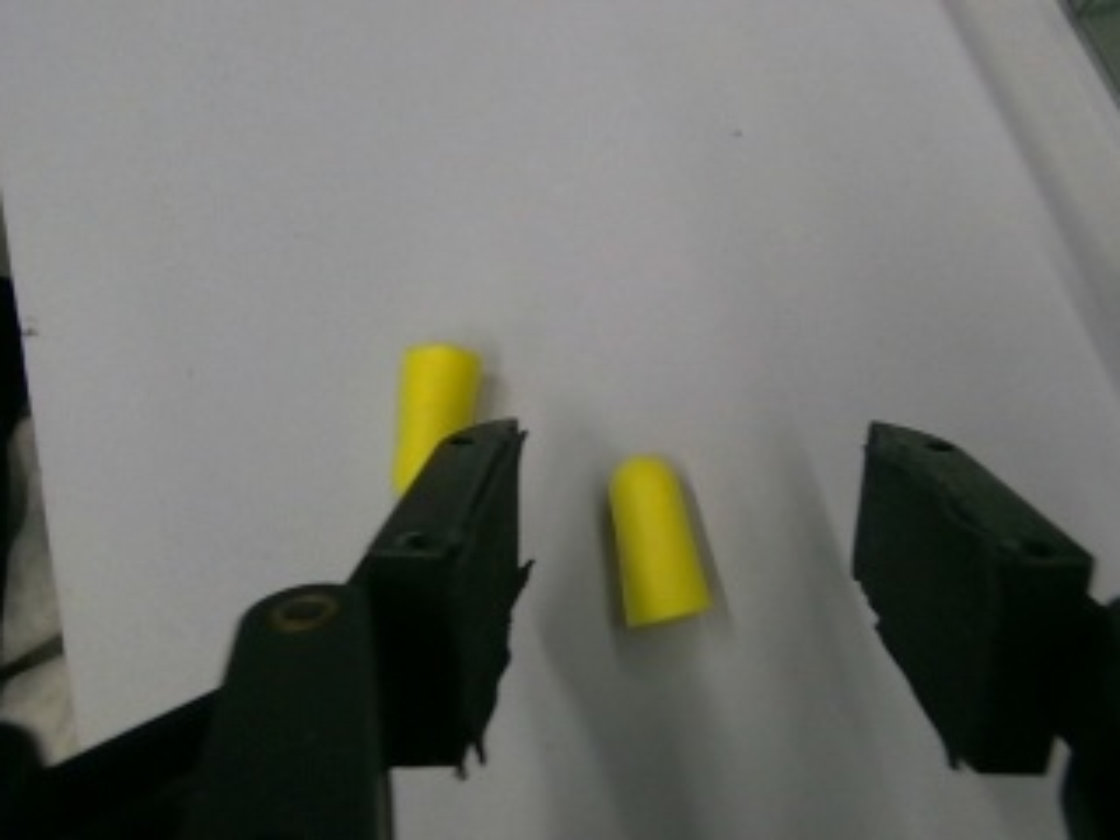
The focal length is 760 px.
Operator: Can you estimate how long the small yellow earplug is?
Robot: 25 mm
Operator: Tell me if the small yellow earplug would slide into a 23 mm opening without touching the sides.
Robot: yes
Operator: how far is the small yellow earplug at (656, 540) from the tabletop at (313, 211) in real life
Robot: 85 mm
